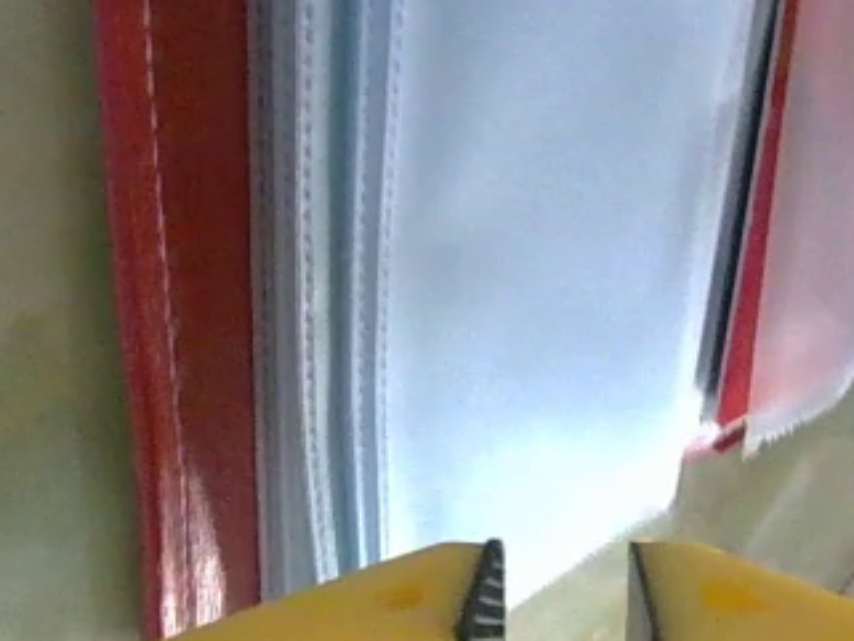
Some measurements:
How far must the arm move sideways so the gripper is aligned with the wallet at (541, 110) (m)?

Left by 0.003 m

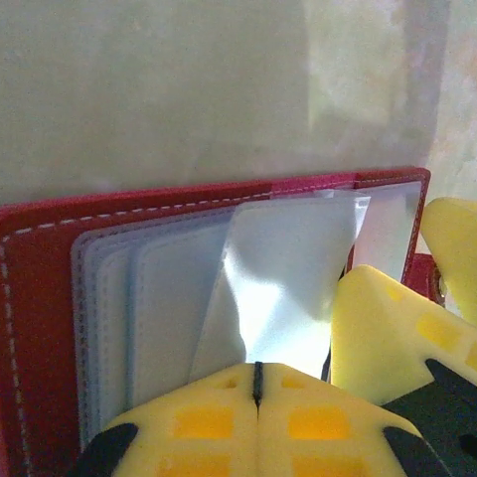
How far must the arm move sideways so the gripper is aligned with the wallet at (29, 302) (m)?

Left by 0.033 m

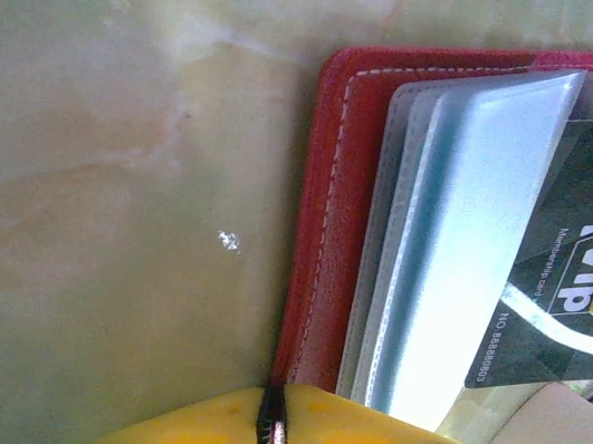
How far must the arm move sideways so the gripper is aligned with the dark VIP card at (542, 336) (m)?

Right by 0.082 m

